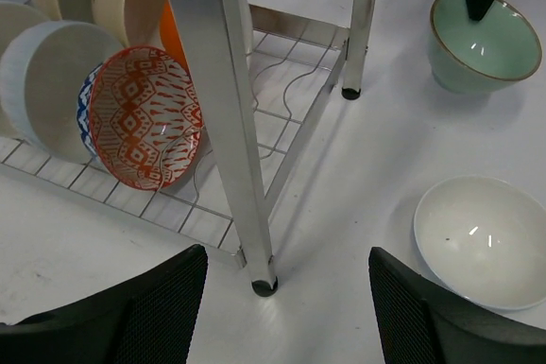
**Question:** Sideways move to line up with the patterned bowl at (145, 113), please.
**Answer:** left: 14.5 cm

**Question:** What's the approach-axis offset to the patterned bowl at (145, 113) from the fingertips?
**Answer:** around 21.1 cm

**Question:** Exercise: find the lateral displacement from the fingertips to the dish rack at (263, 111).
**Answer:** left: 4.2 cm

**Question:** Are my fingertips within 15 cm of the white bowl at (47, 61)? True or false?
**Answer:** false

